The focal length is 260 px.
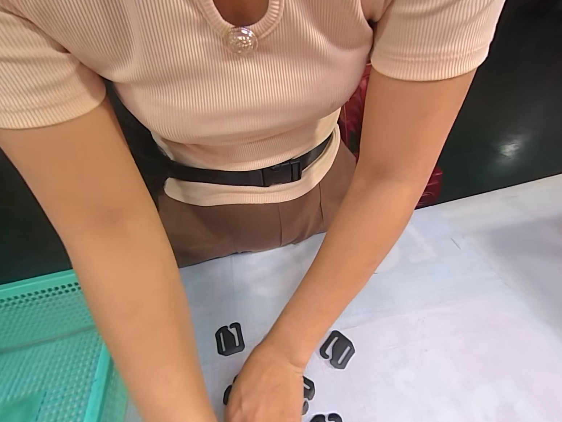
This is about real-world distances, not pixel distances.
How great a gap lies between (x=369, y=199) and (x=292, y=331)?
150 mm

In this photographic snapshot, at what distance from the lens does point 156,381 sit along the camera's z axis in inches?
7.34

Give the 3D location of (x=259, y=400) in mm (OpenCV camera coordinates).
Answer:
(-20, 174, 236)

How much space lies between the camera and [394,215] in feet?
0.767

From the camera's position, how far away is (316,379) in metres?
0.306

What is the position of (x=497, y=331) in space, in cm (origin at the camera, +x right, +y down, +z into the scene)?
(27.8, 15.5, 33.1)

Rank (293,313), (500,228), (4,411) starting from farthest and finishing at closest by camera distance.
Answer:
(500,228) > (4,411) > (293,313)

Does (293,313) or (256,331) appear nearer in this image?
(293,313)

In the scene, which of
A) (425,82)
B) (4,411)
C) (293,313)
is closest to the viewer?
(425,82)

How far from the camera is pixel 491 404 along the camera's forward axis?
28.0 centimetres

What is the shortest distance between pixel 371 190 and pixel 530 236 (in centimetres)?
41.3

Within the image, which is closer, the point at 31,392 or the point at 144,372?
the point at 144,372

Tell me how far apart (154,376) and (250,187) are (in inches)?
8.14

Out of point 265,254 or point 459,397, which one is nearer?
point 459,397

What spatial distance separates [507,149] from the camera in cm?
211.0

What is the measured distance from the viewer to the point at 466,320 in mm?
343

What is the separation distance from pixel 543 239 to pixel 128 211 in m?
0.624

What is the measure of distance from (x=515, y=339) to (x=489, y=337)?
2.9 centimetres

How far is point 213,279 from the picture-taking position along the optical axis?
0.415m

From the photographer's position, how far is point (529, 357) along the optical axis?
305 mm

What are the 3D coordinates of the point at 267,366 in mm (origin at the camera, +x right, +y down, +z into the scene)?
(-13, 154, 254)

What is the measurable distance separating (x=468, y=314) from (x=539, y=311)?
97 mm

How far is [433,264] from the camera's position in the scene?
0.407 meters
